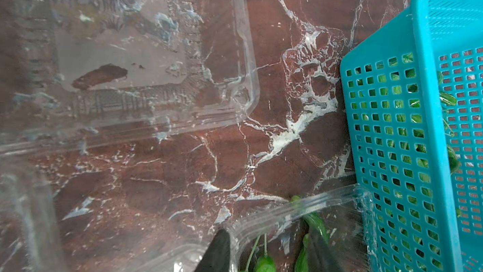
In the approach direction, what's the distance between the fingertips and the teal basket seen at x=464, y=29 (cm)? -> 24.2
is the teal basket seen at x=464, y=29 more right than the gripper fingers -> yes
